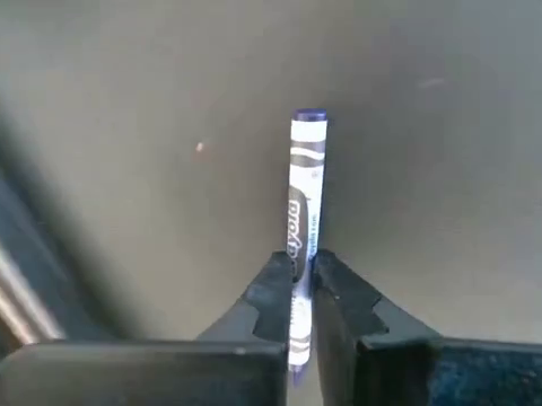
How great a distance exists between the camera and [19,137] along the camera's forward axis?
0.422 ft

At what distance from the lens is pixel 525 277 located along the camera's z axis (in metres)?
0.109

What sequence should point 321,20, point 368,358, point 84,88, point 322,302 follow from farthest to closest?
point 84,88, point 321,20, point 322,302, point 368,358

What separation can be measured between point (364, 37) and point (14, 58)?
0.372 feet

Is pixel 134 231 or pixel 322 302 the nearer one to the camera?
pixel 322 302

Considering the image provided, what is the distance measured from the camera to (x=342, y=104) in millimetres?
103

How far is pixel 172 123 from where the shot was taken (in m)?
0.115

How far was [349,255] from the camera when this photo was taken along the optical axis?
0.118m

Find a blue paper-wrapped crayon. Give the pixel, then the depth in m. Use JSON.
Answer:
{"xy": [305, 193], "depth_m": 0.098}

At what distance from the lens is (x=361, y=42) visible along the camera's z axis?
96 mm

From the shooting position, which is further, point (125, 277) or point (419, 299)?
point (125, 277)

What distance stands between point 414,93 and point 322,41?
2.8 cm

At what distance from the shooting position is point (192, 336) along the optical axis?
0.475 ft

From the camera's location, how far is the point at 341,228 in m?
0.115

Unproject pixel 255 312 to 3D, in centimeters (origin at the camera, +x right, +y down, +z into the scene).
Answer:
(-0.3, 2.0, 6.8)

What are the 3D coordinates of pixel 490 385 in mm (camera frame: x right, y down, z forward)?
(20, 17, 35)

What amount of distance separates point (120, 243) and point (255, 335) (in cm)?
9.4

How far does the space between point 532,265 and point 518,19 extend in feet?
0.215
